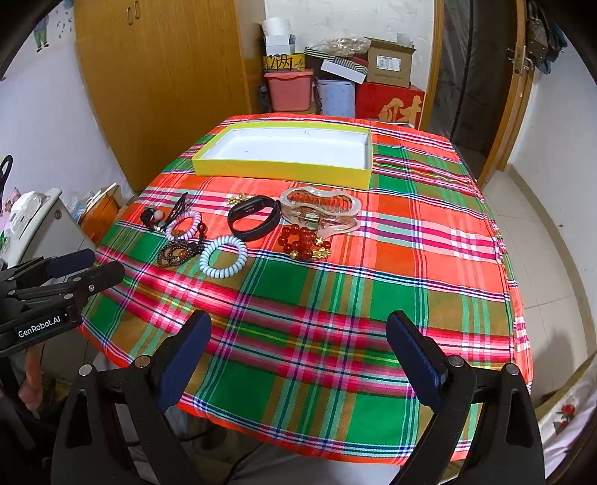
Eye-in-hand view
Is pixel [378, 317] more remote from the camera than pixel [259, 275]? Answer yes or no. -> no
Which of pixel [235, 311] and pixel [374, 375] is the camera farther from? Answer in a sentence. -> Given pixel [235, 311] and pixel [374, 375], the farther one from the lens is pixel [235, 311].
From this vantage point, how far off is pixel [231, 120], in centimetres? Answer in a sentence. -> In this image, the depth of pixel [231, 120] is roughly 51.5 centimeters.
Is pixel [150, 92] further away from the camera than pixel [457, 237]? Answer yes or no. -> yes
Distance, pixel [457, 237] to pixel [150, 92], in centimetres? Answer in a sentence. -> Pixel [457, 237] and pixel [150, 92] are 109.8 centimeters apart.
